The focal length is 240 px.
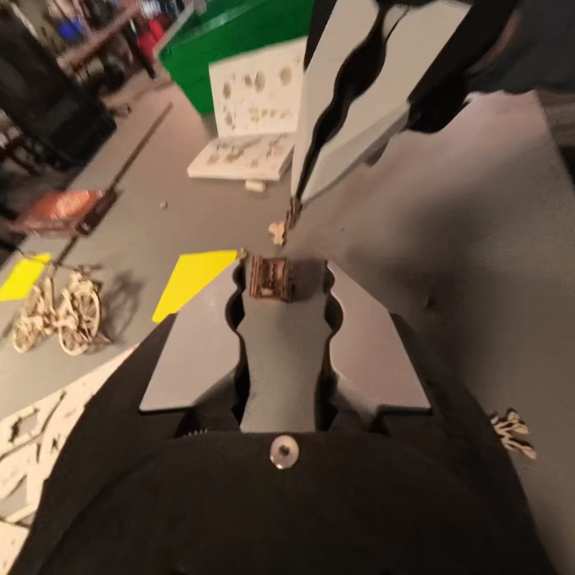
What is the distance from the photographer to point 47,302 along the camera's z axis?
0.284 metres

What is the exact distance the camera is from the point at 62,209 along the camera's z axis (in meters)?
0.415

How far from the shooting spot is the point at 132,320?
25.5cm

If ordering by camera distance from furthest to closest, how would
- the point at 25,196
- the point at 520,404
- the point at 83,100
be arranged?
the point at 25,196
the point at 83,100
the point at 520,404

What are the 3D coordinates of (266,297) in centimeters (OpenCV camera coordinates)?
(-1.7, 0.8, 19.4)

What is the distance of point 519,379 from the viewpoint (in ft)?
0.432

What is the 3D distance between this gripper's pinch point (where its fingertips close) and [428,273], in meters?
0.105

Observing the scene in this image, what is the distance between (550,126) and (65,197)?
671mm

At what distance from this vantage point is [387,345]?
0.080 m

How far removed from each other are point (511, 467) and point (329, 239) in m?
0.188

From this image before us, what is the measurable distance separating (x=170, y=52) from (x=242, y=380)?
1.699 ft

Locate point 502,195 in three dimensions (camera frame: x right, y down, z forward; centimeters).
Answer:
(16.5, -7.0, 18.5)

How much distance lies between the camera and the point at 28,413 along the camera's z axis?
0.770ft

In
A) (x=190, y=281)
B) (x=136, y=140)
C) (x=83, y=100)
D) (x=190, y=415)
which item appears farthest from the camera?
(x=83, y=100)

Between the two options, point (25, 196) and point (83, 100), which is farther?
point (25, 196)

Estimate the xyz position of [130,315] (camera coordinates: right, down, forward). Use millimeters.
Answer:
(-170, 30, 261)

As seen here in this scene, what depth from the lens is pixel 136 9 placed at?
2327mm

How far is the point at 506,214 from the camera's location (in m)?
0.177

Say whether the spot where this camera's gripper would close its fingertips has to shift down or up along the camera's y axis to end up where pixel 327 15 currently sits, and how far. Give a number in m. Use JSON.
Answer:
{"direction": "up", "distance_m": 0.124}

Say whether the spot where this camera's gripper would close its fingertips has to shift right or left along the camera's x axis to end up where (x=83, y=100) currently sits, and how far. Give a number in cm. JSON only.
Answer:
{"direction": "left", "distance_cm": 137.2}

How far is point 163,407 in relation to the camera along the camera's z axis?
62 mm

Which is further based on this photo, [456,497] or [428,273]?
[428,273]

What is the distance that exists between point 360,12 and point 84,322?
326mm

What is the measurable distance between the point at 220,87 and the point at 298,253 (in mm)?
306

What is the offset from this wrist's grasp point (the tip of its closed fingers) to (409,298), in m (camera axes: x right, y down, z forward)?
(0.087, 0.023, 0.020)

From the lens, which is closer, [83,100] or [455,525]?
[455,525]

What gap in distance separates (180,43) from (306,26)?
18.8 centimetres
